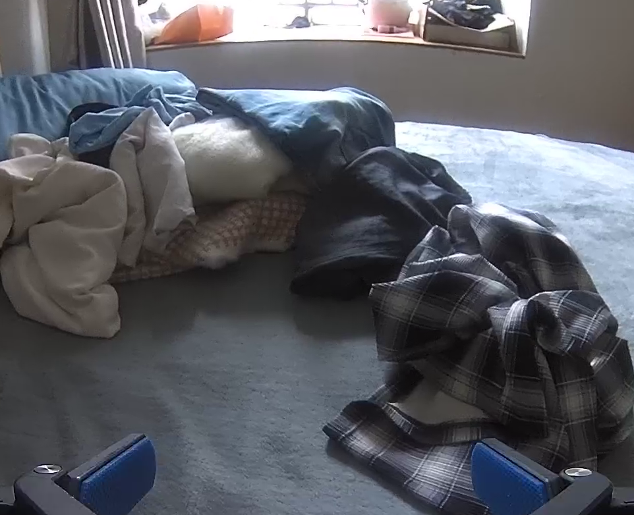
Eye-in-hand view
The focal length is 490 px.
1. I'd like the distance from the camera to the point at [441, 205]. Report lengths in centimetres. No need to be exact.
around 58 centimetres
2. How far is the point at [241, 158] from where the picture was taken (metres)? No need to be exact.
around 0.57 metres
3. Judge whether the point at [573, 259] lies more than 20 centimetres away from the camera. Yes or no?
yes
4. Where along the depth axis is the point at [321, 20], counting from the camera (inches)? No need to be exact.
around 83 inches
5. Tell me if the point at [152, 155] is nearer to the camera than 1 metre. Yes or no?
yes
